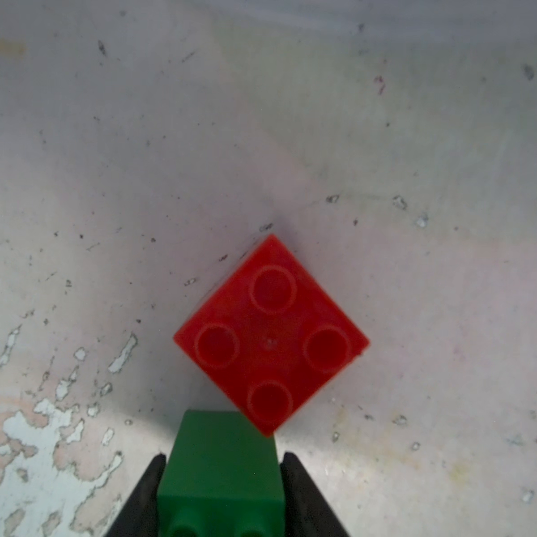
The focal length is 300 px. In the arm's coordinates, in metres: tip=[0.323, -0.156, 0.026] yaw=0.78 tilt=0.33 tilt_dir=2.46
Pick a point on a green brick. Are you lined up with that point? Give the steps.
Green brick: at (220, 496)
Spot straight below the gripper: (225, 427)
Gap right in the picture: about 0.001 m
Gap up in the picture: about 0.011 m, ignoring height (the point only appears below the landing spot because of the viewpoint)
Picture right, in the arm's axes = (cos(yaw), sin(yaw)) = (cos(0.78), sin(0.78)) = (0.711, 0.703)
Picture up, in the arm's axes = (-sin(yaw), cos(yaw)) = (-0.703, 0.711)
Move = gap right * picture right + gap up * picture up = 0.001 * (0.711, 0.703) + 0.011 * (-0.703, 0.711) = (-0.007, 0.009) m
Target = tip + move = (0.323, -0.156) + (-0.007, 0.009) = (0.316, -0.147) m
Distance to move = sqrt((-0.007)^2 + 0.009^2) = 0.011 m
Lined up (within 0.02 m)? 0.011 < 0.02, so yes
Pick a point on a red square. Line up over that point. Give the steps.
Red square: at (270, 338)
Spot straight below the gripper: (225, 427)
Gap right in the picture: about 0.011 m
Gap up in the picture: about 0.044 m
Picture right, in the arm's axes = (cos(yaw), sin(yaw)) = (cos(0.78), sin(0.78)) = (0.711, 0.703)
Picture up, in the arm's axes = (-sin(yaw), cos(yaw)) = (-0.703, 0.711)
Move = gap right * picture right + gap up * picture up = 0.011 * (0.711, 0.703) + 0.044 * (-0.703, 0.711) = (-0.023, 0.039) m
Target = tip + move = (0.323, -0.156) + (-0.023, 0.039) = (0.300, -0.117) m
Distance to move = sqrt((-0.023)^2 + 0.039^2) = 0.045 m
Lined up before moving (within 0.02 m)? 0.045 >= 0.02, so no
